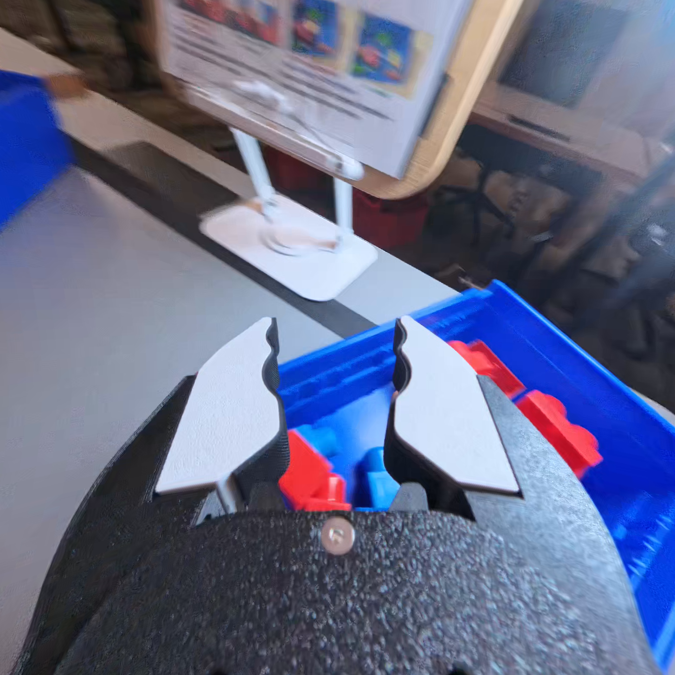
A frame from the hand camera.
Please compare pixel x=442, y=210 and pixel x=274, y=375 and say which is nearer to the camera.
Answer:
Pixel x=274, y=375
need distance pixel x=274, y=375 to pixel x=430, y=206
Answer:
237.4 centimetres
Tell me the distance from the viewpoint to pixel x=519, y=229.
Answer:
218.1 centimetres
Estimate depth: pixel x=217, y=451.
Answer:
6.8 centimetres
